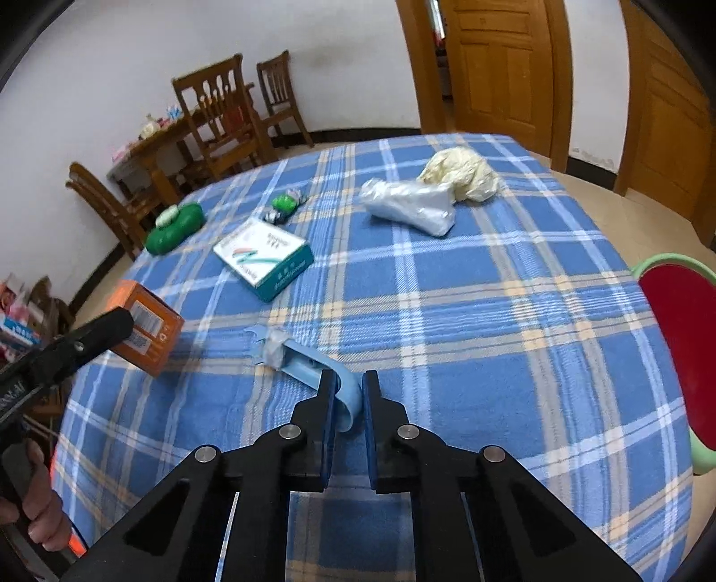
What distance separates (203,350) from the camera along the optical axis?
175 mm

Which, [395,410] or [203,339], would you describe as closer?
[395,410]

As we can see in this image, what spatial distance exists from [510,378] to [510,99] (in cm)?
201.8

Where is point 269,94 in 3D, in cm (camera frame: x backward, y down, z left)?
(-178.0, -181.3, 70.5)

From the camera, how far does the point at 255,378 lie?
15.2 centimetres

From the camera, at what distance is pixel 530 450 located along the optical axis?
92 mm

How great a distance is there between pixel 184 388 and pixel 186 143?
9.167 ft

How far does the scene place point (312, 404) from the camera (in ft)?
0.307

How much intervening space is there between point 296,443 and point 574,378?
0.133 metres

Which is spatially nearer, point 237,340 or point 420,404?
point 420,404

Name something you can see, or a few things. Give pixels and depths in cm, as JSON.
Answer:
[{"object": "blue plastic hook", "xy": [350, 388], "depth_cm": 11.8}]

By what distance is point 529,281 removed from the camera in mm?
147

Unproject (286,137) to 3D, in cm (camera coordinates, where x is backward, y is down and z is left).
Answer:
(-213.2, -153.0, 59.8)

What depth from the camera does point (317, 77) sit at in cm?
152.6

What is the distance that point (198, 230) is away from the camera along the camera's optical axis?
303 millimetres

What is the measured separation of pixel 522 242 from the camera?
0.168m

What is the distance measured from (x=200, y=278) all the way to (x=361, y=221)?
157mm

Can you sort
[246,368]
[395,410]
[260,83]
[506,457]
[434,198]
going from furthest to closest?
[260,83], [434,198], [246,368], [395,410], [506,457]
